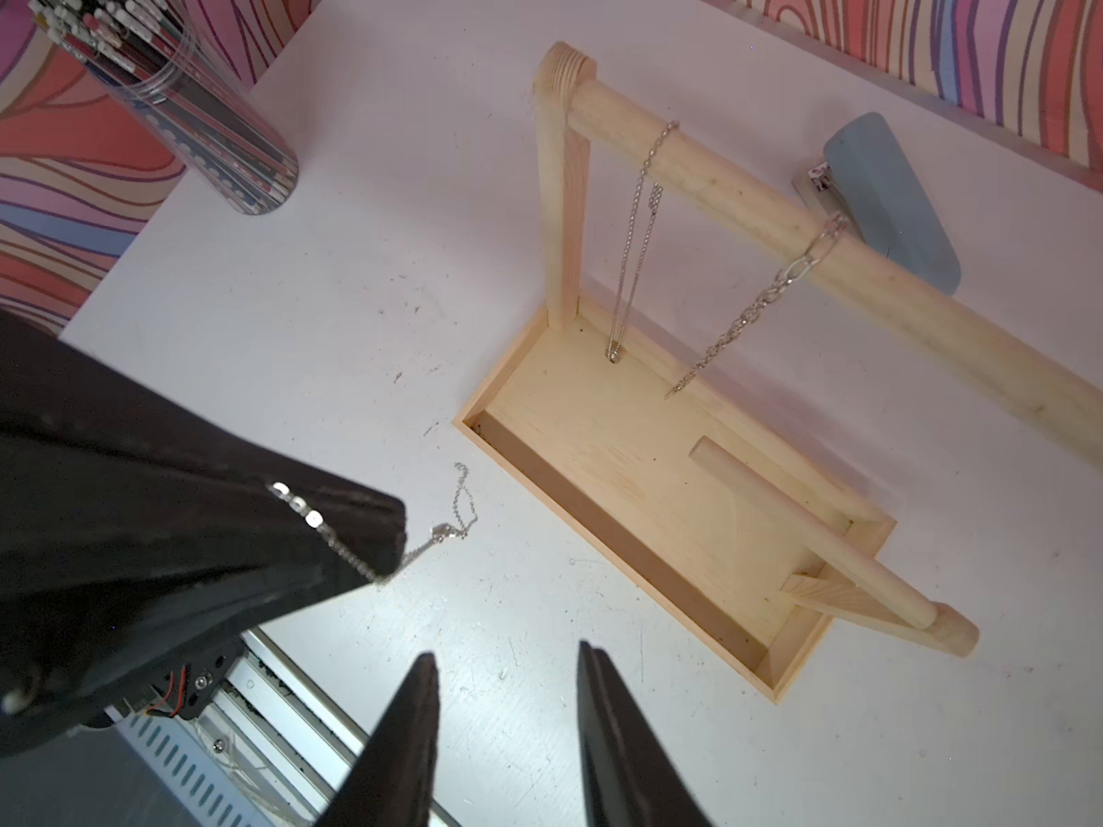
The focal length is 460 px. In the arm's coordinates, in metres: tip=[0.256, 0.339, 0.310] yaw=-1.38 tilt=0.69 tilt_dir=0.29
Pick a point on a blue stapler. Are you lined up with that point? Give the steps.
Blue stapler: pixel (893, 200)
Going straight down, the gripper lands at: (547, 561)
Error right in the picture ~ 0.271 m
Error up in the picture ~ 0.256 m
Picture right, in the arm's axes = (cos(yaw), sin(yaw)) = (cos(-1.38), sin(-1.38)) = (0.190, -0.982)
Picture up, in the arm's axes = (-sin(yaw), cos(yaw)) = (0.982, 0.190)
Move = error right * picture right + error up * picture up = 0.271 * (0.190, -0.982) + 0.256 * (0.982, 0.190) = (0.303, -0.217) m
Target = tip + move = (0.256, 0.339) + (0.303, -0.217) = (0.559, 0.122) m
Distance to move = sqrt(0.303**2 + (-0.217)**2) = 0.373 m
Lined up (within 0.02 m)? 0.373 >= 0.02, so no
